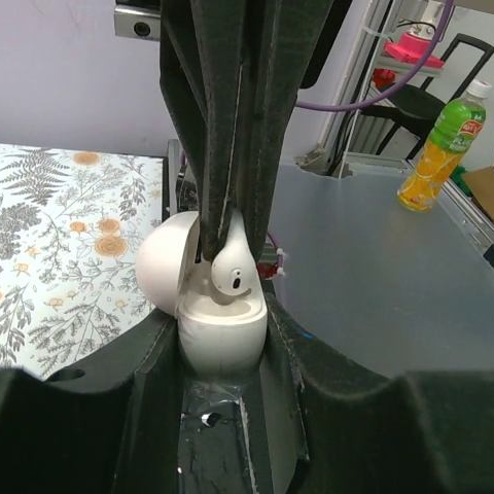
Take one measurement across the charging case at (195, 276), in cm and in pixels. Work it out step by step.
True size ≈ 4.7 cm
Edges: (162, 223), (253, 370)
Apparent size = √((253 − 162)² + (370 − 223)²) = 173 px
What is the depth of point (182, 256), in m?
0.105
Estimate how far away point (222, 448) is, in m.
0.352
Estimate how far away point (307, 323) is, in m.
0.477
